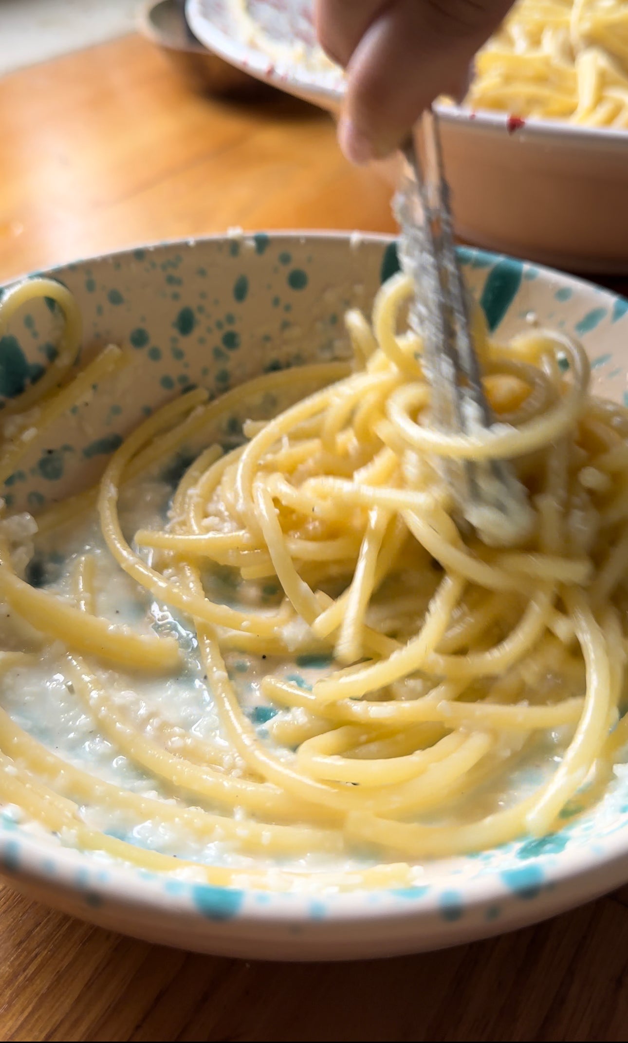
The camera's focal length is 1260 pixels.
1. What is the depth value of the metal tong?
~33.4 cm
